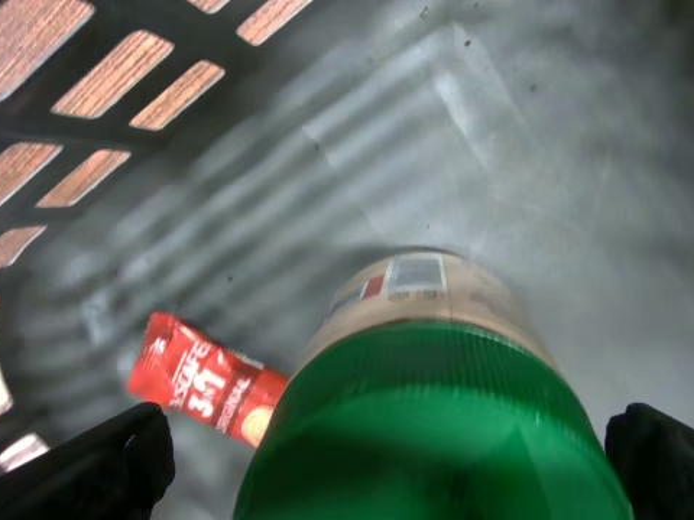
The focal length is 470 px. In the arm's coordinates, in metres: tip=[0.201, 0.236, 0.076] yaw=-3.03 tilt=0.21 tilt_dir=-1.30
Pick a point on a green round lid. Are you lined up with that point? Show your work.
Green round lid: at (431, 426)
Going straight down, the gripper lands at: (399, 318)
Offset right in the picture ≈ 0.007 m
Offset up in the picture ≈ 0.016 m, after correcting for the viewing angle (in raw pixels, the point is below the landing spot)
Picture right, in the arm's axes = (cos(yaw), sin(yaw)) = (cos(-3.03), sin(-3.03)) = (-0.994, -0.111)
Picture up, in the arm's axes = (-sin(yaw), cos(yaw)) = (0.111, -0.994)
Move = offset right × picture right + offset up × picture up = 0.007 × (-0.994, -0.111) + 0.016 × (0.111, -0.994) = (-0.005, -0.017) m
New position = tip + move = (0.201, 0.236) + (-0.005, -0.017) = (0.196, 0.219) m
Length of the move = √((-0.005)² + (-0.017)²) = 0.018 m
Lined up (within 0.02 m)? 0.018 < 0.02, so yes
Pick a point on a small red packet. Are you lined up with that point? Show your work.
Small red packet: at (197, 377)
Going straight down, the gripper lands at: (399, 318)
Offset right in the picture ≈ -0.066 m
Offset up in the picture ≈ -0.019 m
Picture right, in the arm's axes = (cos(yaw), sin(yaw)) = (cos(-3.03), sin(-3.03)) = (-0.994, -0.111)
Picture up, in the arm's axes = (-sin(yaw), cos(yaw)) = (0.111, -0.994)
Move = offset right × picture right + offset up × picture up = -0.066 × (-0.994, -0.111) + (-0.019) × (0.111, -0.994) = (0.063, 0.026) m
New position = tip + move = (0.201, 0.236) + (0.063, 0.026) = (0.264, 0.262) m
Length of the move = √(0.063² + 0.026²) = 0.068 m
Lined up (within 0.02 m)? 0.068 ≥ 0.02, so no
